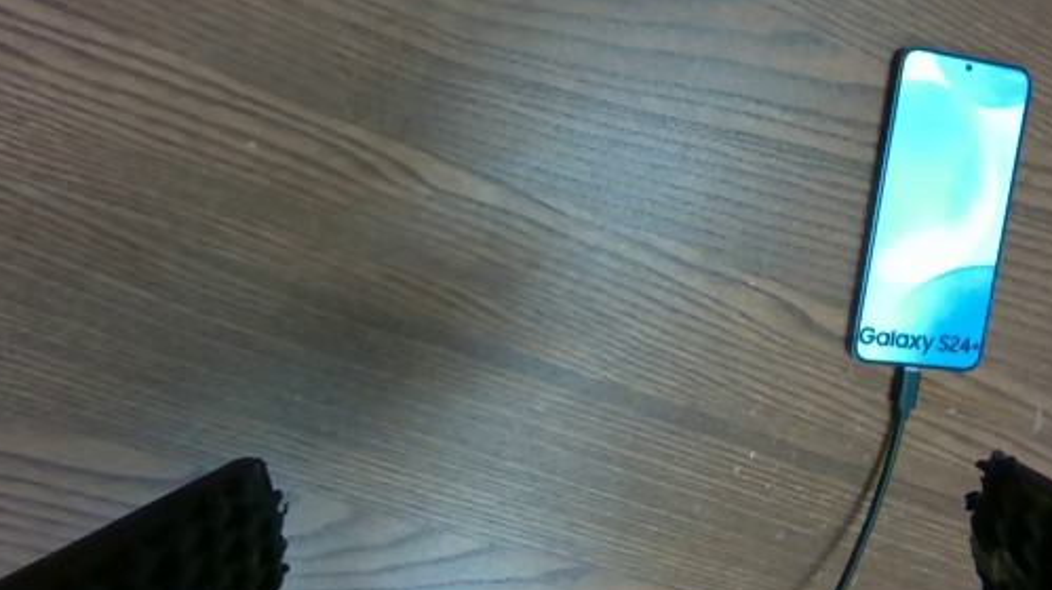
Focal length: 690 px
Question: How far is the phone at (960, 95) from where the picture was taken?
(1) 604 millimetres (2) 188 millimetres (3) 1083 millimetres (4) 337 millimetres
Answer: 4

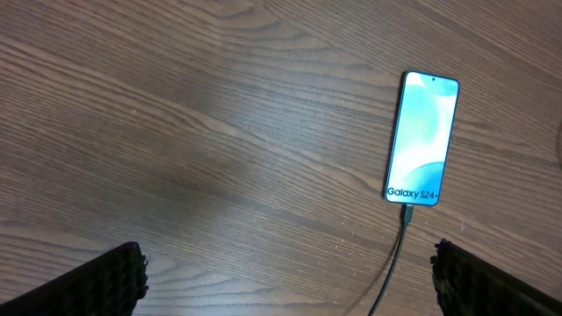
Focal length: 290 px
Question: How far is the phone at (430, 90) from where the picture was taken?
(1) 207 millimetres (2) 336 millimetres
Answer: 2

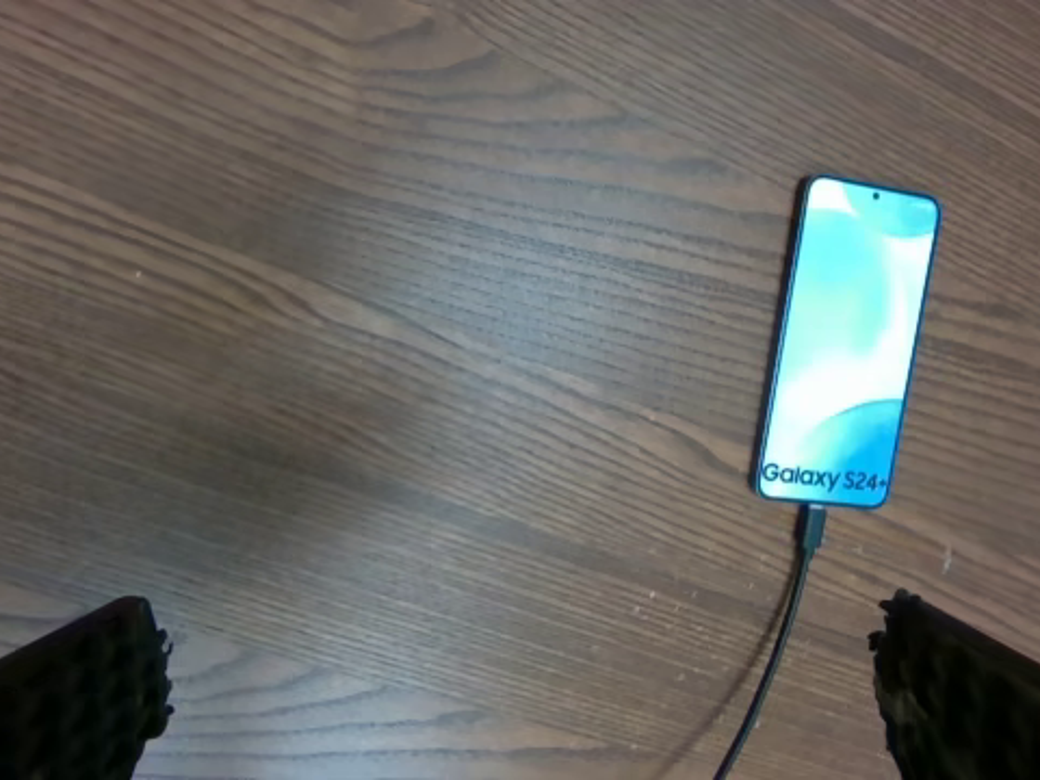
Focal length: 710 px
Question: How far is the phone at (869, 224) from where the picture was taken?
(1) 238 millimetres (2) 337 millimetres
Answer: 2

